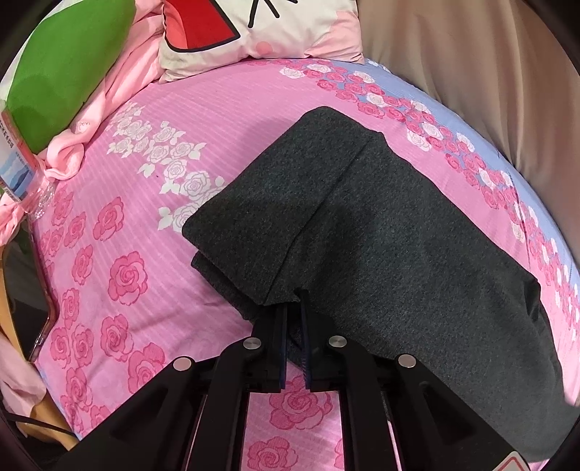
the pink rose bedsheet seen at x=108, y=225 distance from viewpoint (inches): 5.4
